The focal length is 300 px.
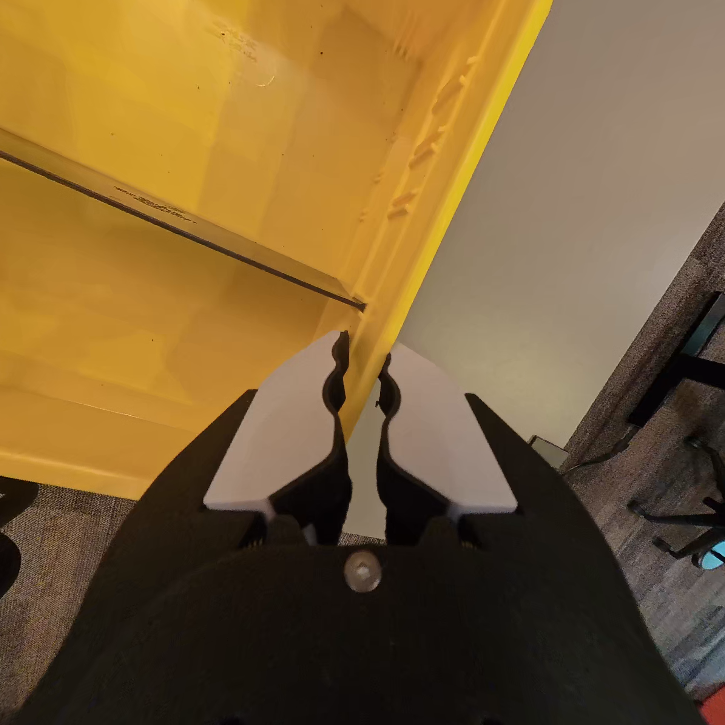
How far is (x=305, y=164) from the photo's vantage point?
0.174m

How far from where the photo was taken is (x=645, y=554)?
63.37 inches

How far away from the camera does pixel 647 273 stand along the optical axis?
0.241m

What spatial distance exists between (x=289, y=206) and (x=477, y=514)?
183 millimetres

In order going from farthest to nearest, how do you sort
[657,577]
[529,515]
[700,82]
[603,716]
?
1. [657,577]
2. [700,82]
3. [529,515]
4. [603,716]

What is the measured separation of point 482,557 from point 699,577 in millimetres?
2900

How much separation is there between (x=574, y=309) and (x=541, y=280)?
1.61 inches

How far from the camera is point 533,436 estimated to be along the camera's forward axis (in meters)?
0.273

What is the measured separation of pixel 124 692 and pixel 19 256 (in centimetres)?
22.3

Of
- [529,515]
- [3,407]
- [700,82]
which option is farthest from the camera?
[700,82]

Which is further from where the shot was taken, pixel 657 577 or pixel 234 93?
pixel 657 577

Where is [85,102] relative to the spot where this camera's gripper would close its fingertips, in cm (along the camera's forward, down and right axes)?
(0.6, -11.7, -13.6)

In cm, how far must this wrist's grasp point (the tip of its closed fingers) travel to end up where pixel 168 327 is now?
13.0

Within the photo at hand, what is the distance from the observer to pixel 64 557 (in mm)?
1000

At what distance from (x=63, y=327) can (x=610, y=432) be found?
1654mm

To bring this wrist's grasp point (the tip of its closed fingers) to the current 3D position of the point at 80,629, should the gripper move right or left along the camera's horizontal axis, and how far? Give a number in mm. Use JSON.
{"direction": "left", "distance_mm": 43}

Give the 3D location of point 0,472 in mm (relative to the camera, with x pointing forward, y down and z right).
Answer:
(148, 53, -176)

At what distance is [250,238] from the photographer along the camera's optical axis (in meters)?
0.181

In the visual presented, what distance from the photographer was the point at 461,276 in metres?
0.215

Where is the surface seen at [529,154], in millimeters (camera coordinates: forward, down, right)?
(197, -135, 108)

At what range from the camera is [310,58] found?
6.24 inches

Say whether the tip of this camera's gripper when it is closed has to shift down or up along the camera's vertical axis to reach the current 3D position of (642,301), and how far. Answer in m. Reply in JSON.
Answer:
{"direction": "up", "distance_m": 0.039}

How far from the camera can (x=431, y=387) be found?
0.312ft

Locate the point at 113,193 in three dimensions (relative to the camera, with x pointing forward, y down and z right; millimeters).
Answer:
(124, -69, -102)

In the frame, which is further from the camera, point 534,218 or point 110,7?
point 534,218

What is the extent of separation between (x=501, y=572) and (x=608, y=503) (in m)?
1.871

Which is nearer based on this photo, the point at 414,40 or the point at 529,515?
the point at 529,515
